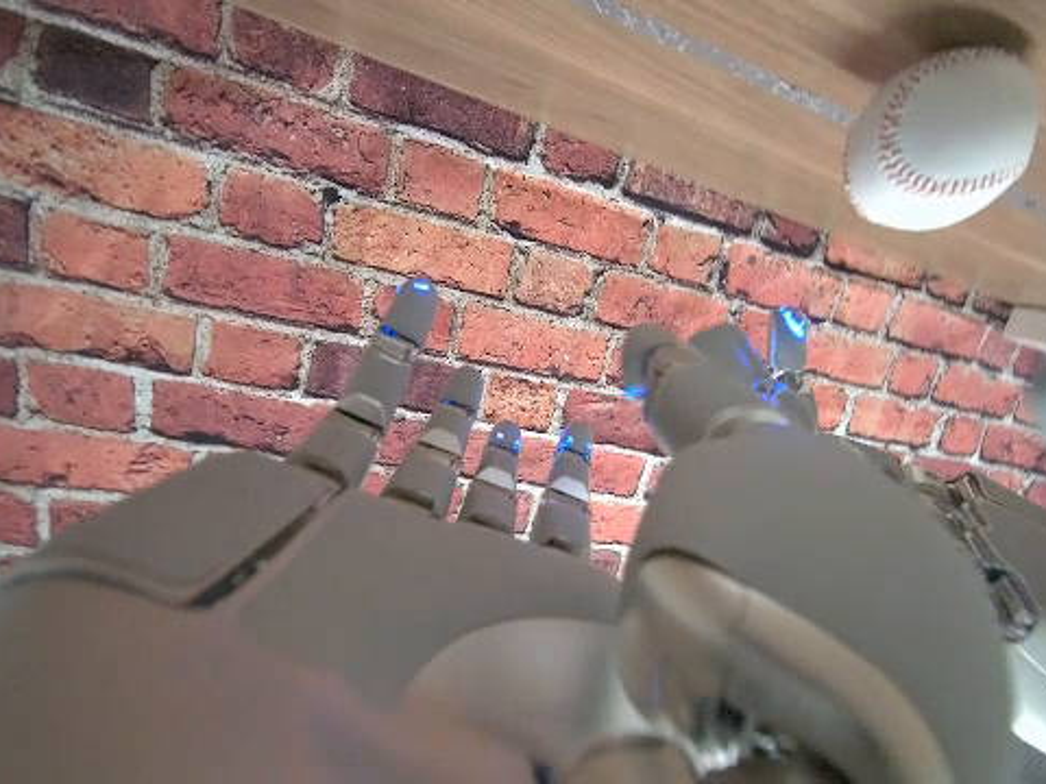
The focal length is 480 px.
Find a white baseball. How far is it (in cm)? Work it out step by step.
Location: (940, 138)
Edge pixels: (907, 70), (978, 212)
Span in the image = √((978 − 907)² + (212 − 70)²) = 159 px
Actual span ≈ 6.8 cm
Distance from the camera = focal length × actual span / span in the image = 480 × 6.8 / 159 = 20.5 cm
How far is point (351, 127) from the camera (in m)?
0.47
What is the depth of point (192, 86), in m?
0.43
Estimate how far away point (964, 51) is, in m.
0.21
